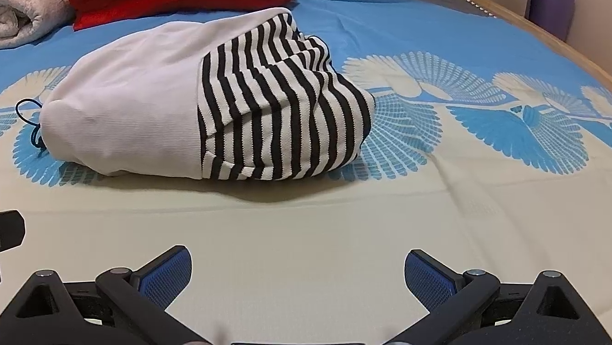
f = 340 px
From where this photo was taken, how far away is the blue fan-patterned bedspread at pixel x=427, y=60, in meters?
0.565 meters

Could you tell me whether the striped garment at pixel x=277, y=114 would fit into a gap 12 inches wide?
Yes

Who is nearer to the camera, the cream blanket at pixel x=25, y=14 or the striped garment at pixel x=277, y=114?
The striped garment

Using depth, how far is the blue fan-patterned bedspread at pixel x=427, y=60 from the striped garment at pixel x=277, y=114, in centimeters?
41.3 centimeters

